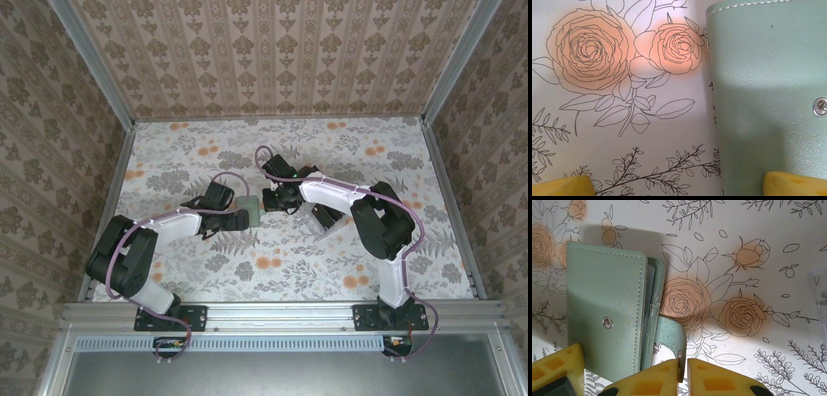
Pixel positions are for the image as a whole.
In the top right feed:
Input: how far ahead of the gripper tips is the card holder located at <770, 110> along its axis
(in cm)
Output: About 0.8 cm along the axis.
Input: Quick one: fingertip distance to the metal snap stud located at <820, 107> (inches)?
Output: Close to 2.9 in.
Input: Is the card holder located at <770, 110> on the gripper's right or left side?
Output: Right, as far as I can tell.
